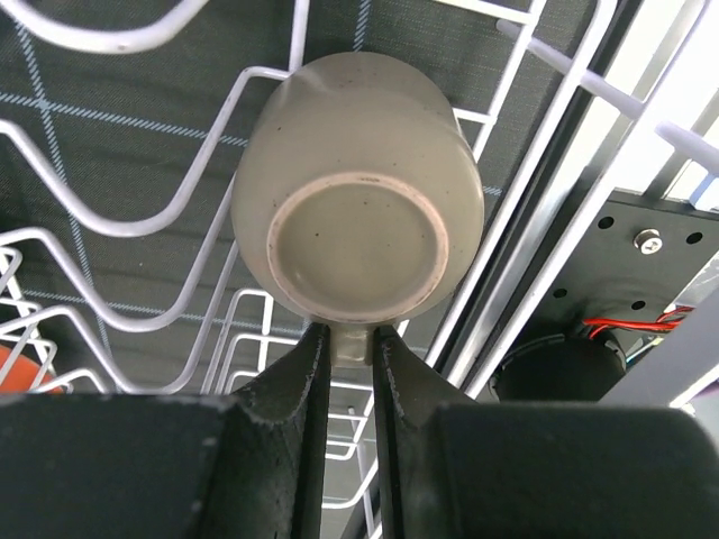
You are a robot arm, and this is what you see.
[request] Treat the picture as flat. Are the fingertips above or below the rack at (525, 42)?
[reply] below
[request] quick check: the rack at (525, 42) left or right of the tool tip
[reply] right
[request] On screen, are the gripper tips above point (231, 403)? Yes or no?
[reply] yes
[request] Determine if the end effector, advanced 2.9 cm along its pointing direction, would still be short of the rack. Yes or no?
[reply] yes
